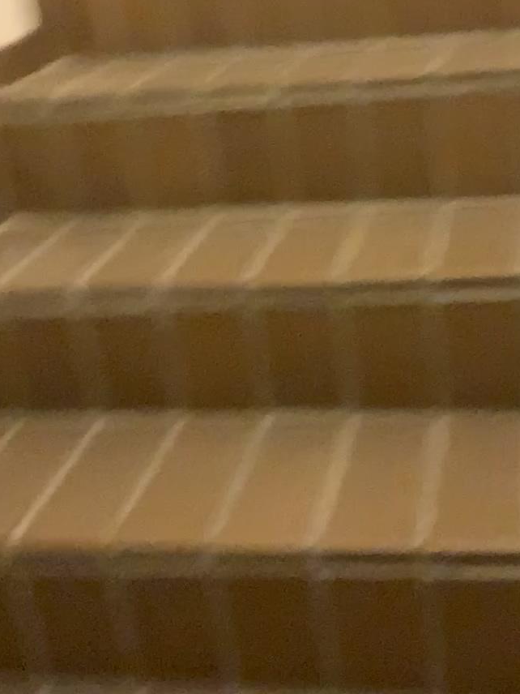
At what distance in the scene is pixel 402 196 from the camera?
172cm

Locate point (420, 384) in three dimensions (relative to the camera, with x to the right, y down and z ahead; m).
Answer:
(0.19, 0.04, 1.53)

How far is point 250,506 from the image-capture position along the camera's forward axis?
1.40 metres

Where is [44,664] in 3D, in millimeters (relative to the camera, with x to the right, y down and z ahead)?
(-227, 332, 1431)

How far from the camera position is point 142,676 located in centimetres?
141

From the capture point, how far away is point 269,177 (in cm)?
176

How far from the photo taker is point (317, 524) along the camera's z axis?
53.4 inches

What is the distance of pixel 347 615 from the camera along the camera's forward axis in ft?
4.39

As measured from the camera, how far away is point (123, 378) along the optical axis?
1.61m

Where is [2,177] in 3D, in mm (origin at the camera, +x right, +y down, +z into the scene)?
(-359, -235, 1810)

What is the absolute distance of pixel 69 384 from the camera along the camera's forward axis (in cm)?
163

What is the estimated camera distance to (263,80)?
5.73 ft
